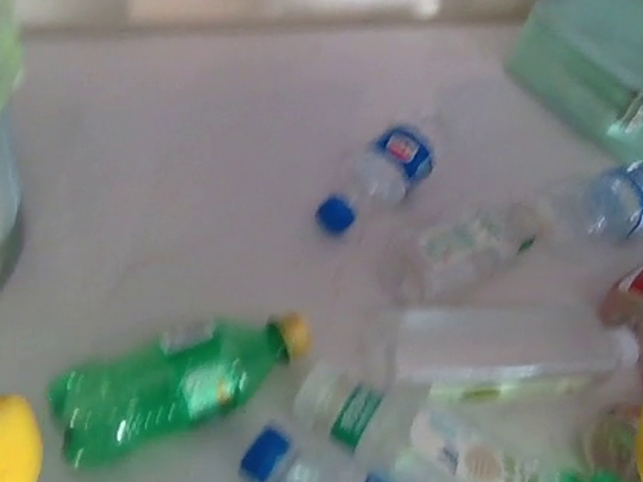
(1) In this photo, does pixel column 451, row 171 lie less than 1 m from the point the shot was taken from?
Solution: Yes.
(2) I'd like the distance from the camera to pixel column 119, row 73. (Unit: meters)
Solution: It's 0.595 m away.
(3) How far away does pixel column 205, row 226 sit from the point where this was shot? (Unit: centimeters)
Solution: Pixel column 205, row 226 sits about 49.7 cm away.
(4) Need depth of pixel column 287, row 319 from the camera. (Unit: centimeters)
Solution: Its depth is about 40.5 cm.
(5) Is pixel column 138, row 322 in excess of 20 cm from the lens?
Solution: Yes.
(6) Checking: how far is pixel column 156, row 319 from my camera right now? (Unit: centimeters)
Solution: Approximately 43.8 cm.
